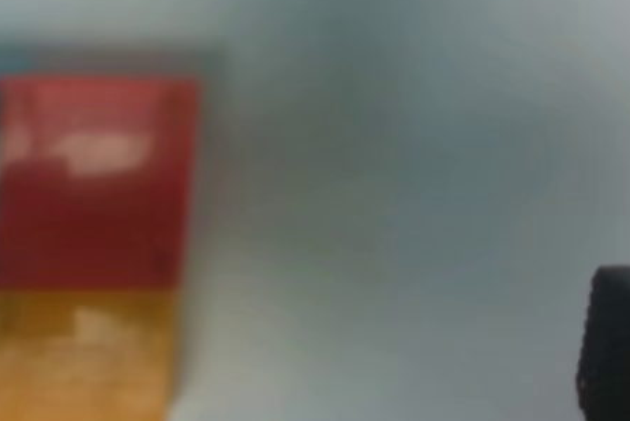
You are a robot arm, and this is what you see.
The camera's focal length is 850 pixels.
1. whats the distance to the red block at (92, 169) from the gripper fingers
70 millimeters in a straight line.
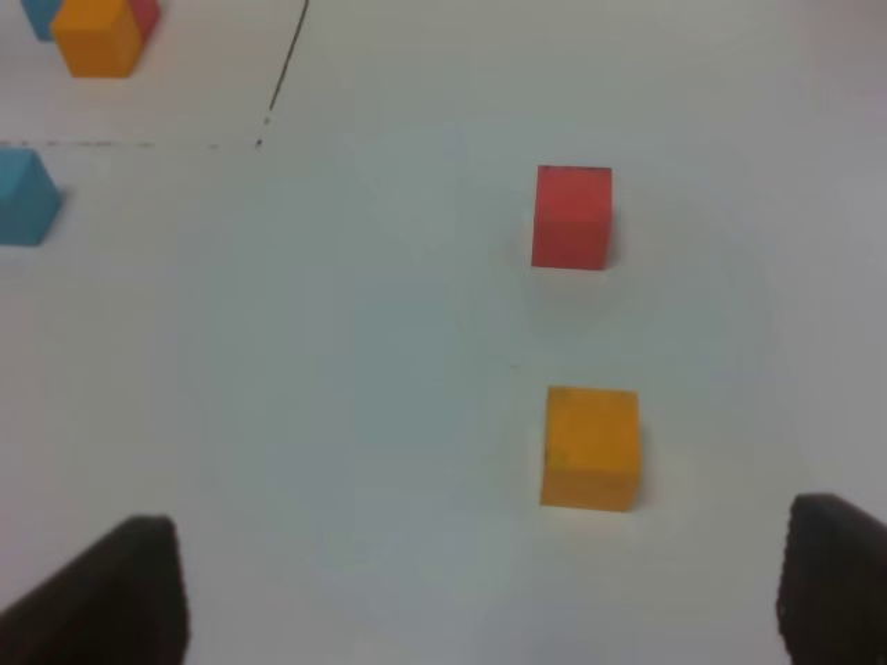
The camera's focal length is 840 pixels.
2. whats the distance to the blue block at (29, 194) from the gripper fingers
441 millimeters in a straight line.
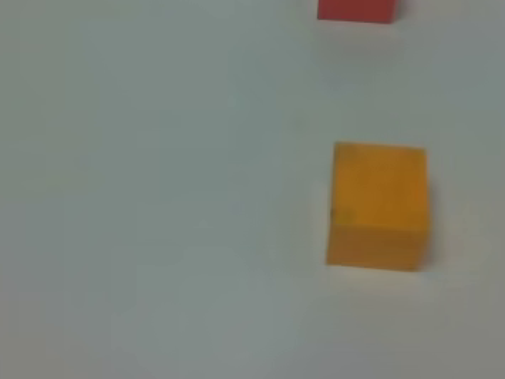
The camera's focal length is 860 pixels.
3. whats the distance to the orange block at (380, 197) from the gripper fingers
246 millimeters in a straight line.
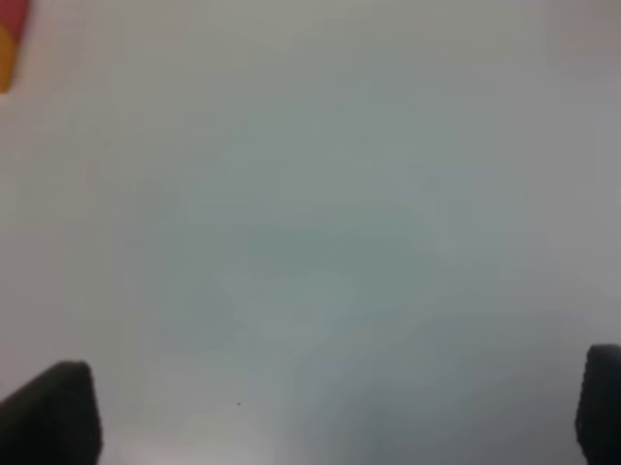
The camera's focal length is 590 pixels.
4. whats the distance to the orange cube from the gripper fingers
369 millimeters in a straight line.
